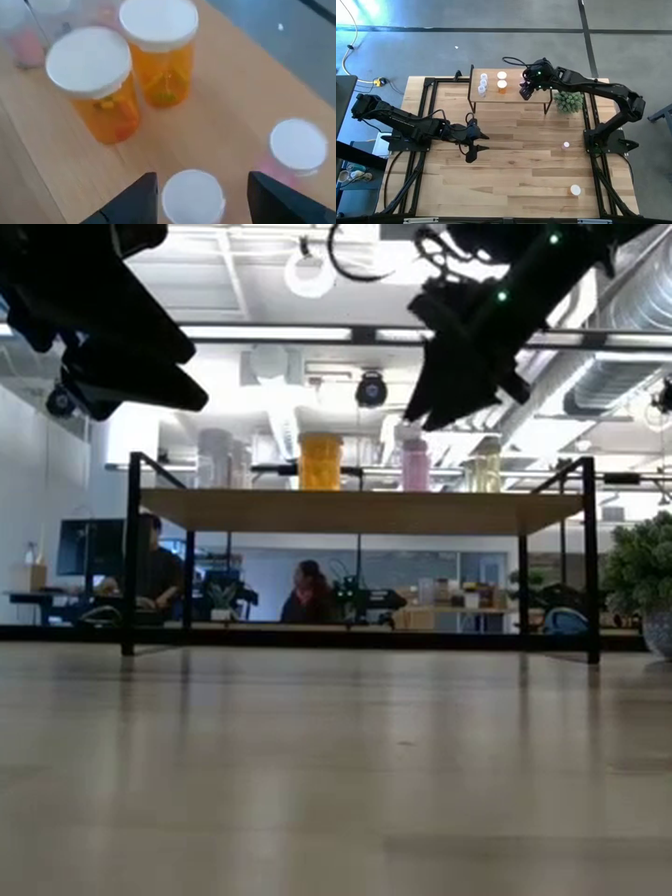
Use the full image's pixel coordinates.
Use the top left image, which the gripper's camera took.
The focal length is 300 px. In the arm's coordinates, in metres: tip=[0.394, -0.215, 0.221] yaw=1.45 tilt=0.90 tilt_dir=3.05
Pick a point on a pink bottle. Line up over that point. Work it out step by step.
Pink bottle: pixel (193, 199)
Going straight down, the gripper lands at: (205, 201)
Error right in the picture ≈ -0.005 m
Error up in the picture ≈ 0.001 m
Picture right, in the arm's axes = (cos(yaw), sin(yaw)) = (cos(1.45), sin(1.45)) = (0.121, 0.993)
Picture up, in the arm's axes = (-sin(yaw), cos(yaw)) = (-0.993, 0.121)
Move = error right × picture right + error up × picture up = -0.005 × (0.121, 0.993) + 0.001 × (-0.993, 0.121) = (-0.002, -0.005) m
New position = tip + move = (0.394, -0.215) + (-0.002, -0.005) = (0.392, -0.220) m
Distance to move = √((-0.002)² + (-0.005)²) = 0.005 m
Lined up before the move (within 0.02 m)? 0.005 < 0.02, so yes
